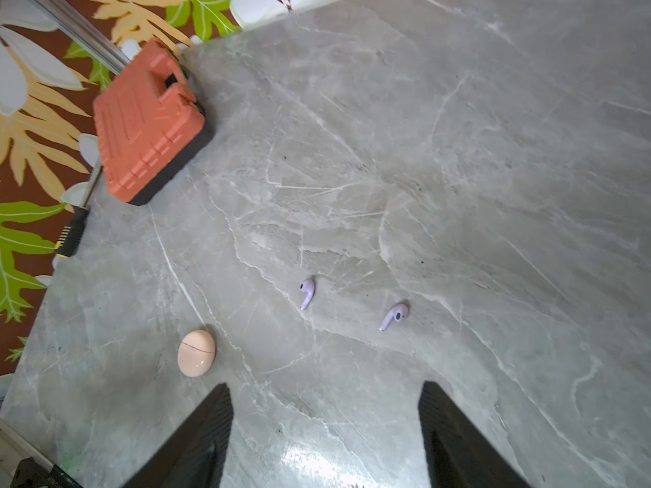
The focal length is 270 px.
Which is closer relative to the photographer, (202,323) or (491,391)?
(491,391)

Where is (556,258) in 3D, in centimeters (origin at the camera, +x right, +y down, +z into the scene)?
(19.3, 1.2, 23.3)

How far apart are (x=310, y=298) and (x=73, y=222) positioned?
52.5 cm

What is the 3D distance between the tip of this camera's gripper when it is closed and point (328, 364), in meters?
0.195

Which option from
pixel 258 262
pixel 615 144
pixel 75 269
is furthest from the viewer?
pixel 75 269

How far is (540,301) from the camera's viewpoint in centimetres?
22.9

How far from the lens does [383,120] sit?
335 mm

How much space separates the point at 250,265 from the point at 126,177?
0.256 m

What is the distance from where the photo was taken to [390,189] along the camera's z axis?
30.7 centimetres

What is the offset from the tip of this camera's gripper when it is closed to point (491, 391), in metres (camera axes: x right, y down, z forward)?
(0.135, 0.061, 0.129)

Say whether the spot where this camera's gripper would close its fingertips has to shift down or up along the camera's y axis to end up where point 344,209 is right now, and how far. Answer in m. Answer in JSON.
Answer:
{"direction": "up", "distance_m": 0.088}

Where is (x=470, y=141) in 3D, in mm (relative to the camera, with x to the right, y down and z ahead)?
(150, -99, 287)

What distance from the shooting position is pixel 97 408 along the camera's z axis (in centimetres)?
38.7

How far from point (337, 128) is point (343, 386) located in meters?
0.286

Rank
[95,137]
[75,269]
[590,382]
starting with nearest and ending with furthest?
[590,382]
[75,269]
[95,137]

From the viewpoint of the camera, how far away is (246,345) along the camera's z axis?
32.1cm

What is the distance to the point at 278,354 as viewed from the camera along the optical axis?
0.303 metres

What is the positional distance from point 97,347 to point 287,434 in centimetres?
35.3

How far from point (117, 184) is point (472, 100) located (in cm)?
50.4

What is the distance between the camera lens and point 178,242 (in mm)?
416

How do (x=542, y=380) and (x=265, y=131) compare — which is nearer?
(x=542, y=380)

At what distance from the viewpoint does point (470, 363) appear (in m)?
0.235

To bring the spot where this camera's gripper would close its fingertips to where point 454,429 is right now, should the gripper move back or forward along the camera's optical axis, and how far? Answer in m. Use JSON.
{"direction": "back", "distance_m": 0.017}

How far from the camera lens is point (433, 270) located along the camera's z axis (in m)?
0.267

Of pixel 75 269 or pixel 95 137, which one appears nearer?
pixel 75 269

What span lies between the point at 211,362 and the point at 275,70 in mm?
411

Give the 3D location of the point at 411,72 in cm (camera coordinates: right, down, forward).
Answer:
(10.6, -19.6, 33.9)
